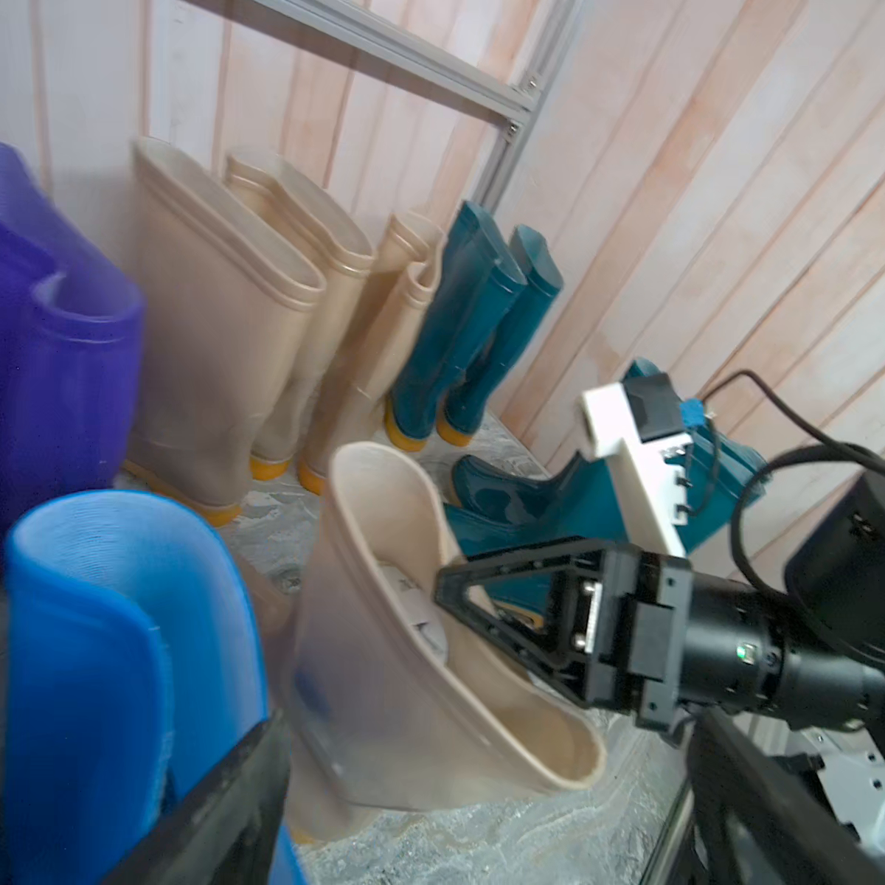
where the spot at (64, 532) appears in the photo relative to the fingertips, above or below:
Above.
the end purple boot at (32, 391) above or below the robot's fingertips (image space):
Above.
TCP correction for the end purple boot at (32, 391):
220 millimetres left, 5 millimetres up.
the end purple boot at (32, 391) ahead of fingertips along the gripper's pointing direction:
164 millimetres.
